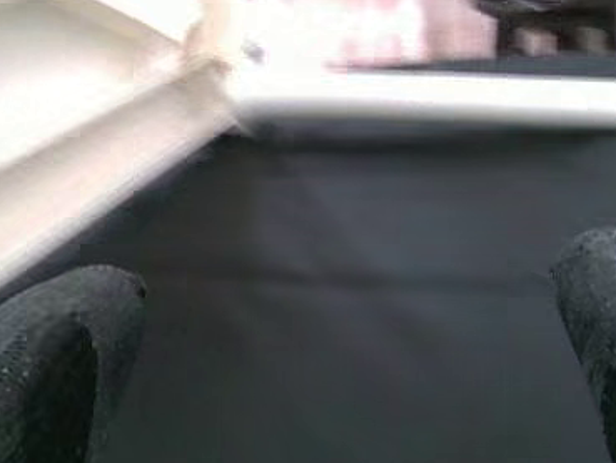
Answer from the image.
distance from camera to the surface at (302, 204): 414 mm
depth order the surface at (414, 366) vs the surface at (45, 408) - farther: the surface at (414, 366)
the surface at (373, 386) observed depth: 263 mm
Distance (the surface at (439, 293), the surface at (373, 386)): 68 mm
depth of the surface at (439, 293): 312 mm
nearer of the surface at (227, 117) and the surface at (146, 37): the surface at (146, 37)
